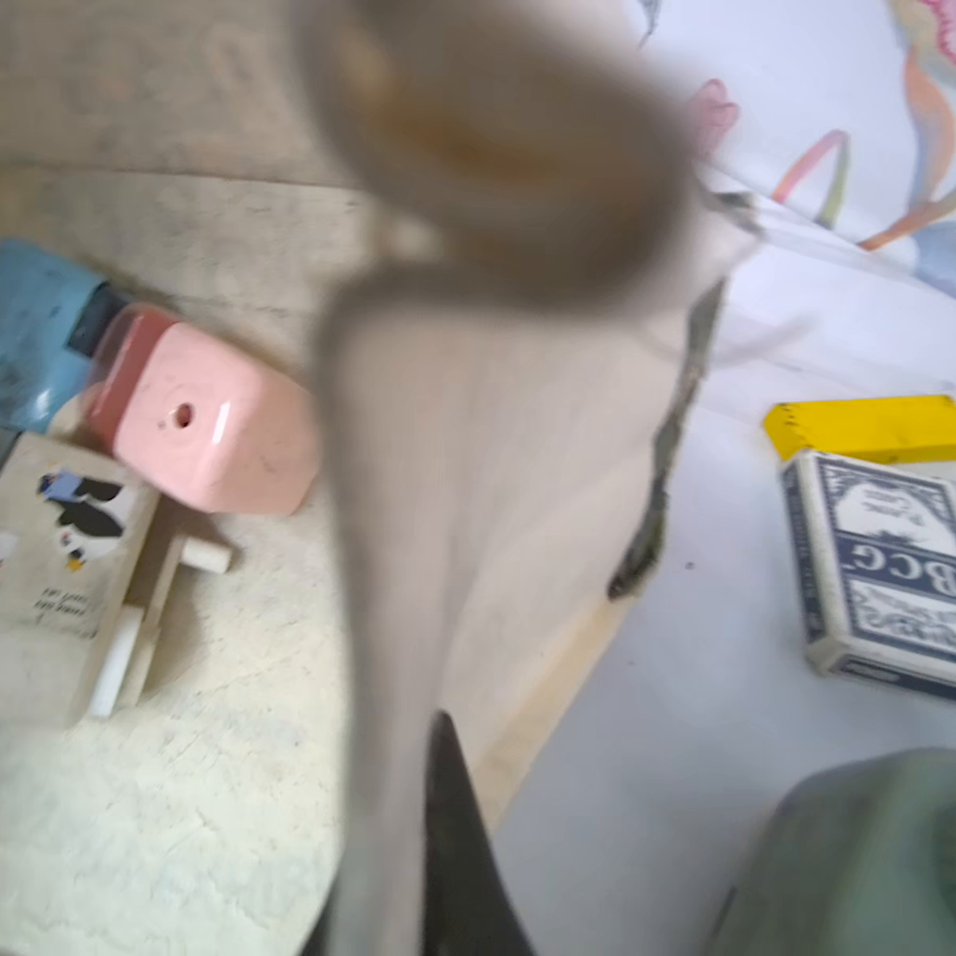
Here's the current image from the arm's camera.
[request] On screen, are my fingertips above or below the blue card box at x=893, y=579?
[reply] Below.
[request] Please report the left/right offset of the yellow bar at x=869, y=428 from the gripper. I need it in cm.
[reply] Right: 22.1 centimetres.
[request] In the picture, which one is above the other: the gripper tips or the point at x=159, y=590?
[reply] The point at x=159, y=590.
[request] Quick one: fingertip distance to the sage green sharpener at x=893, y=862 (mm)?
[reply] ~121 millimetres.
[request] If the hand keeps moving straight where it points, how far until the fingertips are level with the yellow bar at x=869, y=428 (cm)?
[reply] ~17.2 centimetres.
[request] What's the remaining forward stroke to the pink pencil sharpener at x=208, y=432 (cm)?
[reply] ~9.9 centimetres.
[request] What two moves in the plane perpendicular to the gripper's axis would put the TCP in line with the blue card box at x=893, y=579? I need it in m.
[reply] Right: 0.192 metres; down: 0.045 metres.
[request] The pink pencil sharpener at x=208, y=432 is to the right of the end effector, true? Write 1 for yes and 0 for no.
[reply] 0
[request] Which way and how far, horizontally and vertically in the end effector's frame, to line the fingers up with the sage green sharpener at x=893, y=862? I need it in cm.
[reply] Right: 11.2 centimetres; down: 4.4 centimetres.
